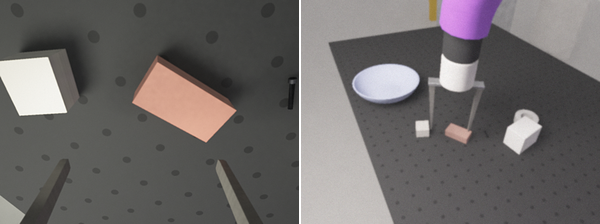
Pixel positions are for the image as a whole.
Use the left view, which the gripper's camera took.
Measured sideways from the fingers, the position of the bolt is 9.3 centimetres to the right.
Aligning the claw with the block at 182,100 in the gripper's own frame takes 2.3 centimetres to the right and 2.5 centimetres up.
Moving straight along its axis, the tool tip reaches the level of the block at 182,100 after 2.5 centimetres.
